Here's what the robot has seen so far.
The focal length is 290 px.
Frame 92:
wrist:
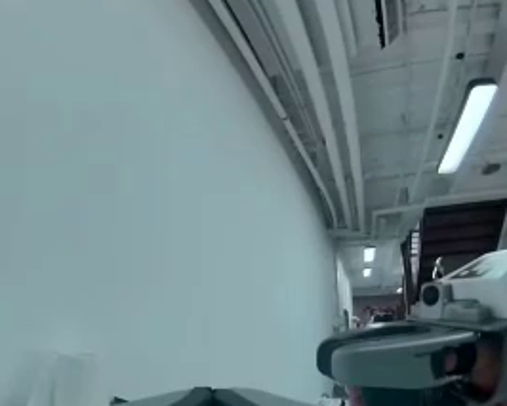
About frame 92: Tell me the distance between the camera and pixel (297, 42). About 1.42 m.
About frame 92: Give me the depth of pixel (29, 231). Depth: 0.37 m.
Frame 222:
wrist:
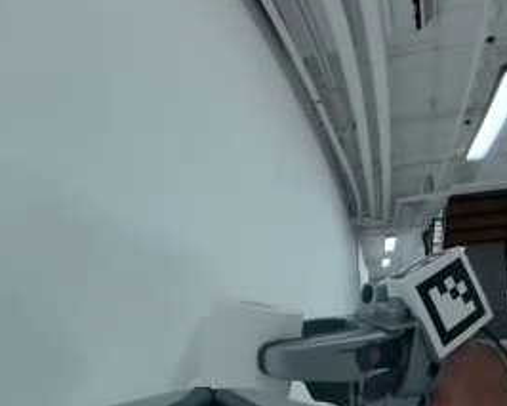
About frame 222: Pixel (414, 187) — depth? Maybe 3.79 m.
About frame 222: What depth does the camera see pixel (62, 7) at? That's 0.33 m.
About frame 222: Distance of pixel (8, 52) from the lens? 0.26 m, roughly.
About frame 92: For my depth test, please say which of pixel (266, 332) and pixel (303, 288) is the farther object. Pixel (303, 288), it's more distant.
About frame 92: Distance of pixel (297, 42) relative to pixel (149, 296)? Around 1.40 m.
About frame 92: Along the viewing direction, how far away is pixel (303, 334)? It's 2.08 m away.
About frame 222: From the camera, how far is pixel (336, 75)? The camera is 1.86 m from pixel (336, 75).
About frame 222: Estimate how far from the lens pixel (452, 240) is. It's about 4.13 m away.
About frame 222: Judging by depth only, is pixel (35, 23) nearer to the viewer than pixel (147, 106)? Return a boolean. True
